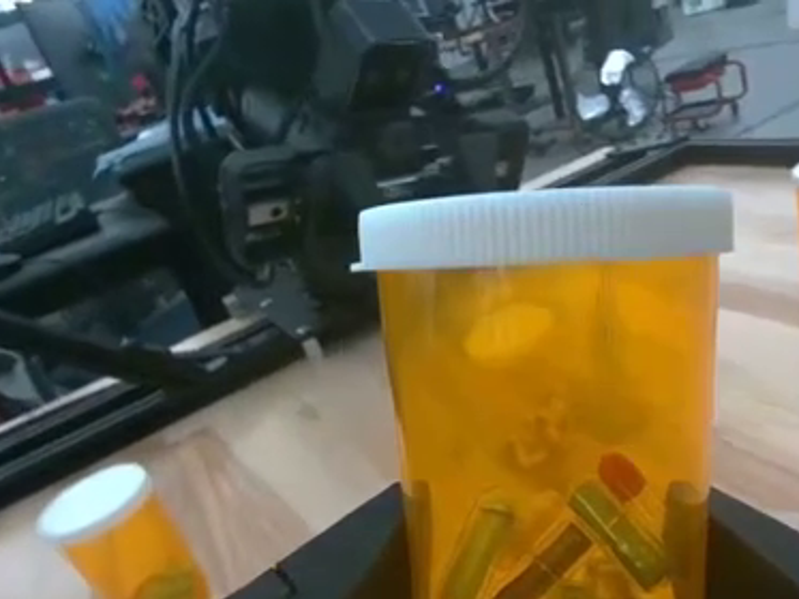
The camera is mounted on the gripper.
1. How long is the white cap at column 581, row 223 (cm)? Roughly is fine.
4 centimeters
